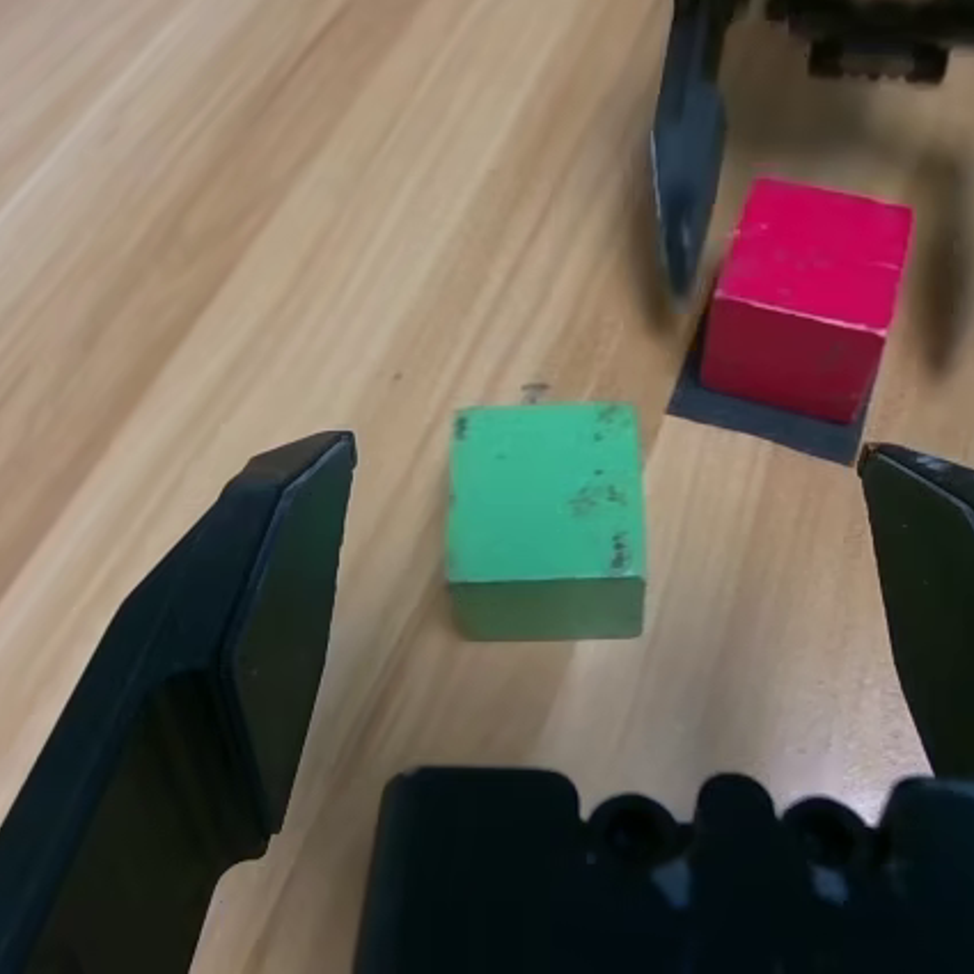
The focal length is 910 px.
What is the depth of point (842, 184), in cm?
27.2
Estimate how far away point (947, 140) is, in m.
0.277
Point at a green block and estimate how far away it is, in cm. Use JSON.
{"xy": [546, 528], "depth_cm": 17.9}
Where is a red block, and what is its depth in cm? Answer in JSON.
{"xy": [803, 315], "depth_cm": 20.3}
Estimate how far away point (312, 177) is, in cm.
29.4
